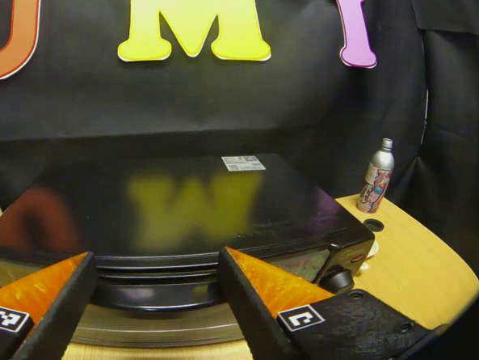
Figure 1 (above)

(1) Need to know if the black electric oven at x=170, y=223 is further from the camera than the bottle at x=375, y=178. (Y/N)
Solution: N
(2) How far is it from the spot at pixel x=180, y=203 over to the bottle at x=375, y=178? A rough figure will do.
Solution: 477 mm
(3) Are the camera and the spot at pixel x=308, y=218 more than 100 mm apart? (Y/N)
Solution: Y
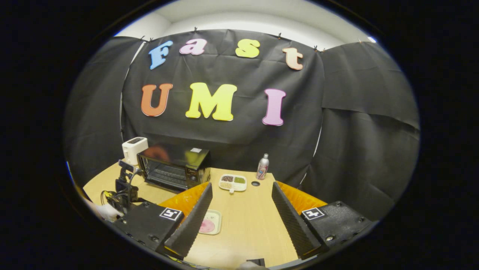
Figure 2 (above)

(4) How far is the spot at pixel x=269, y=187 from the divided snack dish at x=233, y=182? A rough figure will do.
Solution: 211 mm
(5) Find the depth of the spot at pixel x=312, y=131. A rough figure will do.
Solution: 799 mm
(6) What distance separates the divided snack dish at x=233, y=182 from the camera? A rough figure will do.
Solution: 633 mm
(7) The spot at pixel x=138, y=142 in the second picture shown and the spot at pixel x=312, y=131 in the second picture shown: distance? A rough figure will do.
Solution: 1280 mm
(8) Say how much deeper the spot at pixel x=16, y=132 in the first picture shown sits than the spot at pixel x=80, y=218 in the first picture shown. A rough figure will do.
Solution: 189 mm
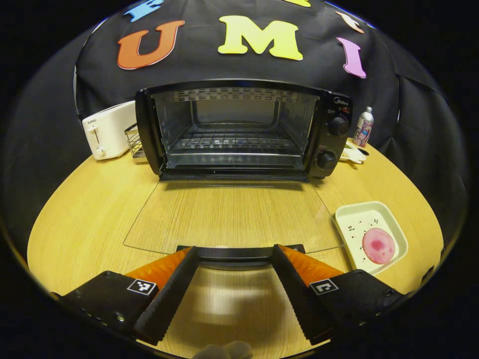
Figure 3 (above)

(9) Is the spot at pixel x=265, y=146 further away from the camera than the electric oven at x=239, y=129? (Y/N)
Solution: N
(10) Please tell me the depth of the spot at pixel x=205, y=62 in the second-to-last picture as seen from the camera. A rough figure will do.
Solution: 714 mm
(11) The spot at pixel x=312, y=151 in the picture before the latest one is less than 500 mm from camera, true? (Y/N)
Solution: N
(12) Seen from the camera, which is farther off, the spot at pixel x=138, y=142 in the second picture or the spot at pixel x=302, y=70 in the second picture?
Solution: The spot at pixel x=302, y=70 in the second picture
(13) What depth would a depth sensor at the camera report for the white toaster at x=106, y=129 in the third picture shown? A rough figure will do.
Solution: 285 mm
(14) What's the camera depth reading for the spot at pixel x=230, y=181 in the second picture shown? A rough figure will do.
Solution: 647 mm
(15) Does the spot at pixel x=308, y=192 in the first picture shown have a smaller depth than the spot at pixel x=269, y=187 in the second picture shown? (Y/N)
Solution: Y
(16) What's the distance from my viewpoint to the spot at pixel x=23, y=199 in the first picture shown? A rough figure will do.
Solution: 181 mm
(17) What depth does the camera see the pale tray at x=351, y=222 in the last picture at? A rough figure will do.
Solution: 204 mm
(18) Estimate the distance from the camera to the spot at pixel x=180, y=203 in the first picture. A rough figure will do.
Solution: 217 mm
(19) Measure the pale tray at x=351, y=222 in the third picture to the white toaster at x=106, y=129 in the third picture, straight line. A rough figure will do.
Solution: 576 mm
